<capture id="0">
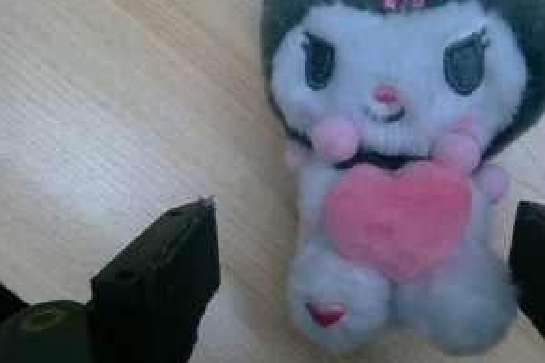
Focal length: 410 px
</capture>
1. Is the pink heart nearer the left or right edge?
Right
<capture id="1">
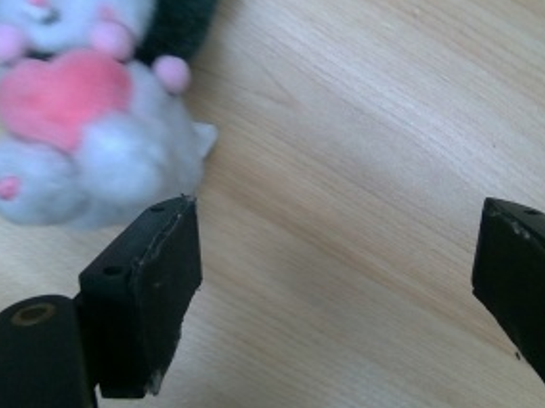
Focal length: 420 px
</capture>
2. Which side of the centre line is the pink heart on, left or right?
Left
